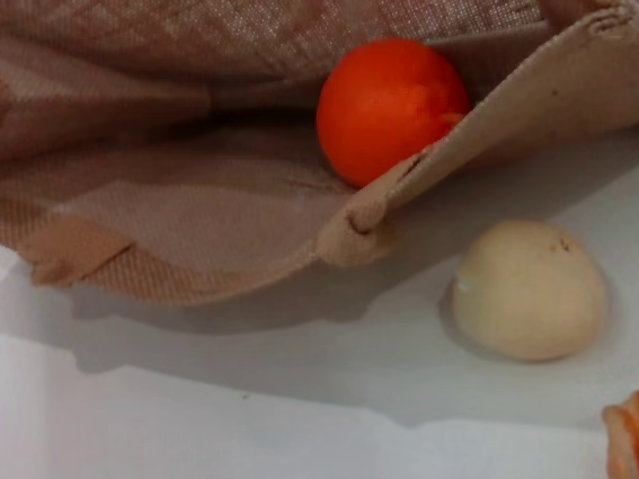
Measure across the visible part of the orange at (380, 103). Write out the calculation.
Real size ≈ 7.5 cm
Endpoints: (320, 141), (449, 62)
Size in the image = √((449 − 320)² + (141 − 62)²) = 151 px
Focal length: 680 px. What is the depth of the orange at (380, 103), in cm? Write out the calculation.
Depth = focal length × real size / size in the image = 680 × 7.5 / 151 = 33.8 cm
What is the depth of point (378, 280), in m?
0.330
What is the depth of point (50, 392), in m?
0.310
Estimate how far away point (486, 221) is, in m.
0.348
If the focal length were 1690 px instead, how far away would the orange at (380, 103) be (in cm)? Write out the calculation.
Depth = focal length × real size / size in the image = 1690 × 7.5 / 151 = 83.9 cm
